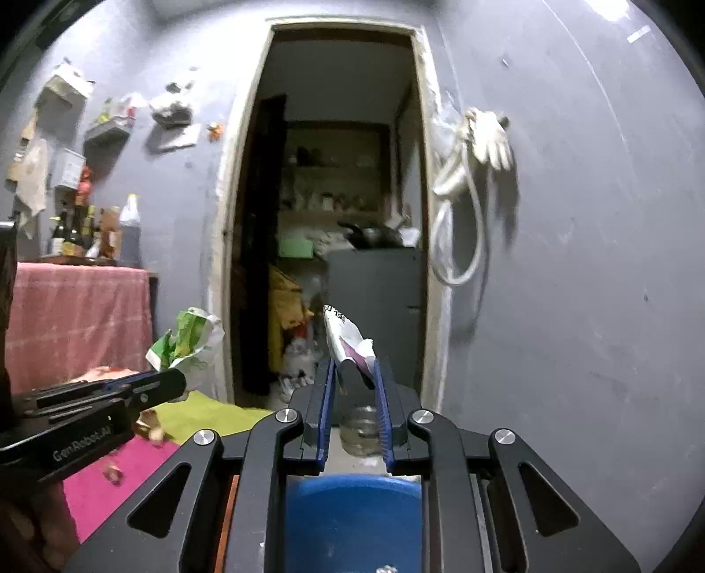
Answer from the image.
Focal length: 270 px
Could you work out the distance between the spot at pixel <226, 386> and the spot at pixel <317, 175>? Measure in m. Approximately 1.75 metres.
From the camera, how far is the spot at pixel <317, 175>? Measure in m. Approximately 2.01 metres.
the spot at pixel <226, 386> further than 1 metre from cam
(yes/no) No.
